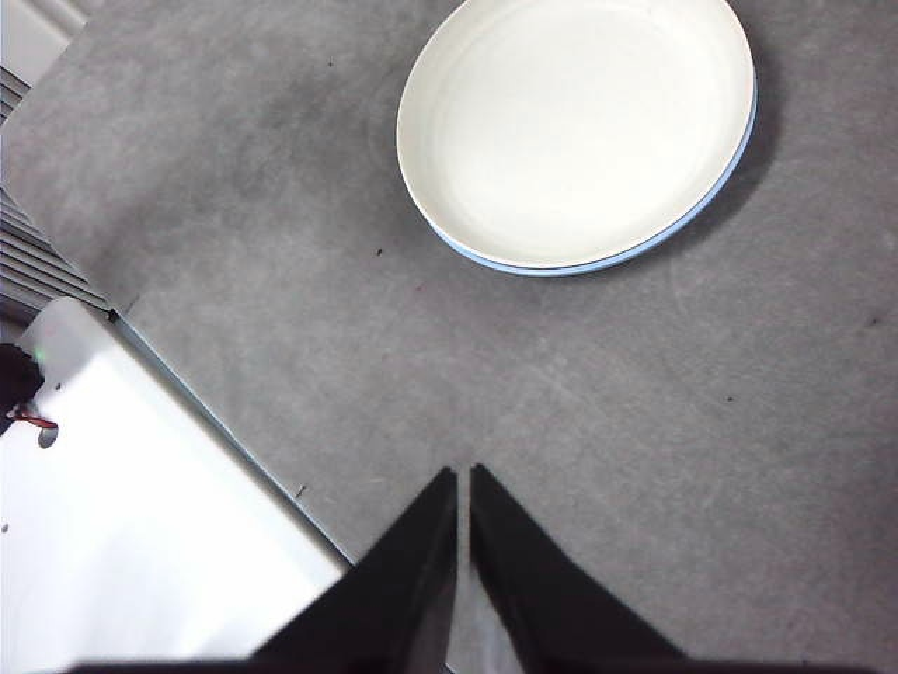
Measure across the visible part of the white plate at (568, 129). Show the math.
True span: about 20.3 cm
Opposite edges: (397, 137), (747, 137)
Span in the image = 747 - 397 = 350 px
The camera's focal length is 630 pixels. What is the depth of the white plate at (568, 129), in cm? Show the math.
Distance = focal length * true span / span in the image = 630 * 20.3 / 350 = 36.5 cm
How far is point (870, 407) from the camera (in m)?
0.28
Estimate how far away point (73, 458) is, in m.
0.45
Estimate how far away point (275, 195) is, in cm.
46.8
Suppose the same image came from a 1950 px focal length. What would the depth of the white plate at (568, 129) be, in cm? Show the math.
Distance = focal length * true span / span in the image = 1950 * 20.3 / 350 = 113.1 cm
